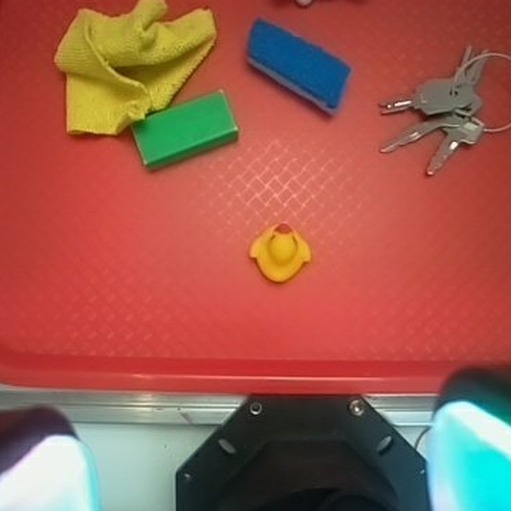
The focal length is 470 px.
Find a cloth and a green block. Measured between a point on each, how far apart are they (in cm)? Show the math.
Cloth: at (131, 61), depth ≈ 26.3 cm
Green block: at (185, 128), depth ≈ 27.9 cm
Gap across the image ≈ 4.4 cm
Depth gap = 27.9 - 26.3 = 1.6 cm
Straight-line distance = √(gap across the image² + depth gap²) = √(4.4² + 1.6²) = 4.7 cm
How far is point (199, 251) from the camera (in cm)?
28.6
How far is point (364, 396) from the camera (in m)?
0.270
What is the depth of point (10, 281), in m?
0.281
